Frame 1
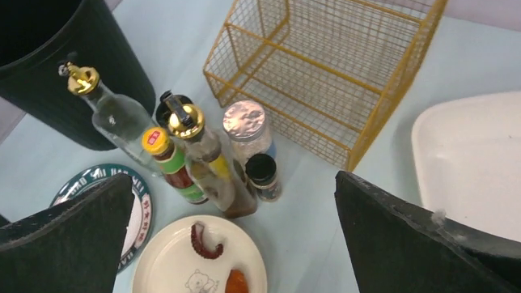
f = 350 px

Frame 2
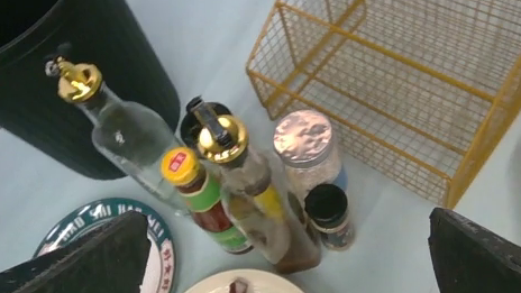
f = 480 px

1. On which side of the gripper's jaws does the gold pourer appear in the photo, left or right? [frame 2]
left
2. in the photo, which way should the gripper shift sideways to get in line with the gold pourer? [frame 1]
left
